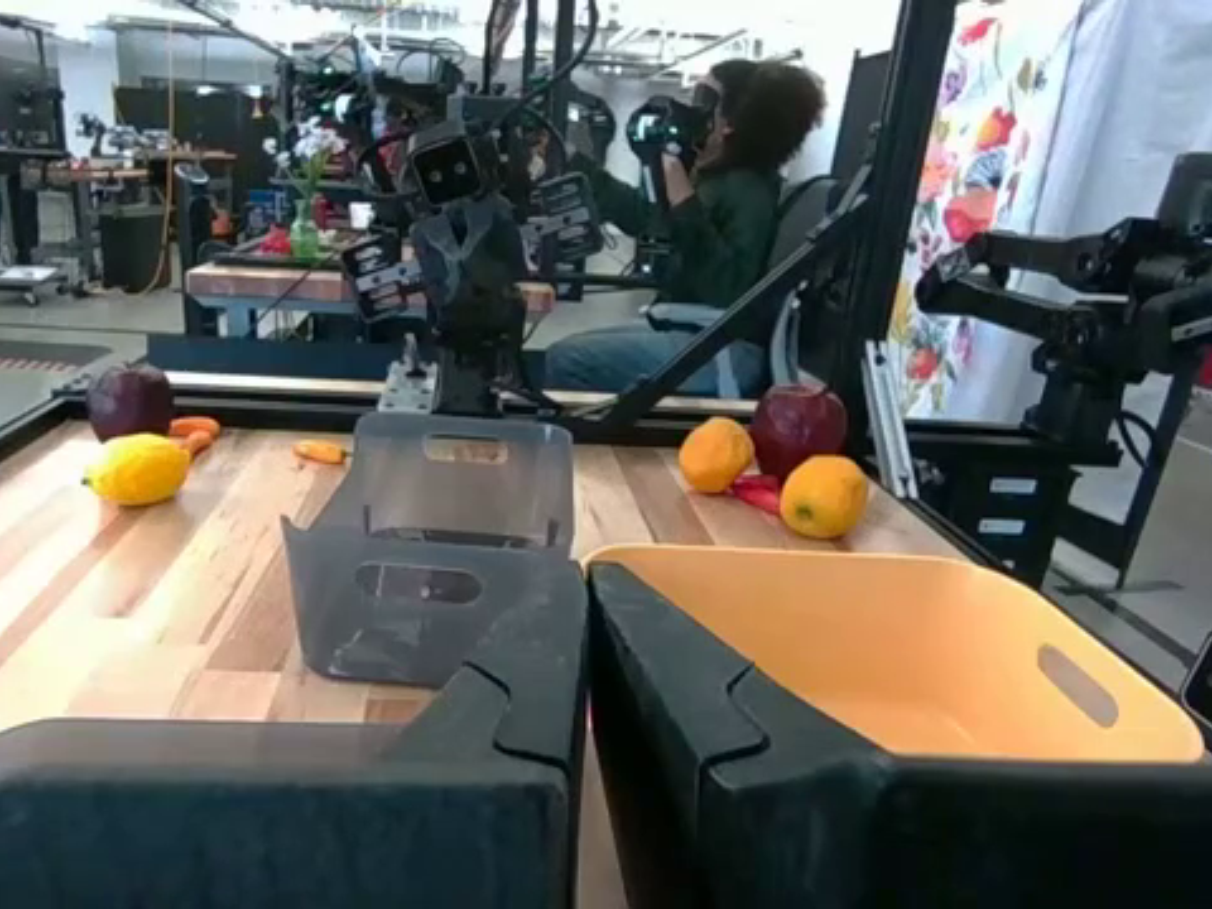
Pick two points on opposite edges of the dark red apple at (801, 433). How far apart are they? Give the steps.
Actual span ≈ 7.4 cm
Edges: (751, 433), (844, 433)
Apparent span = 844 - 751 = 93 px
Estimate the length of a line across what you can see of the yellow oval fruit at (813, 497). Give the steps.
Actual span ≈ 6.1 cm
Edges: (781, 497), (867, 497)
Apparent span = 867 - 781 = 86 px
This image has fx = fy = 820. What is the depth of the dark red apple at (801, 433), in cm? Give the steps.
Depth = focal length · actual span / apparent span = 820 · 7.4 / 93 = 65.2 cm
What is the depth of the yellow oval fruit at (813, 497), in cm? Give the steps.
Depth = focal length · actual span / apparent span = 820 · 6.1 / 86 = 58.2 cm
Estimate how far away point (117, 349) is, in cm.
421.8
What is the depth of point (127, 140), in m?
4.65
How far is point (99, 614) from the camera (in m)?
0.44
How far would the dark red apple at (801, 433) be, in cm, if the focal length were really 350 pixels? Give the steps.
Depth = focal length · actual span / apparent span = 350 · 7.4 / 93 = 27.8 cm
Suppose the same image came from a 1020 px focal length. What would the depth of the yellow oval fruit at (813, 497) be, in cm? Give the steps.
Depth = focal length · actual span / apparent span = 1020 · 6.1 / 86 = 72.3 cm
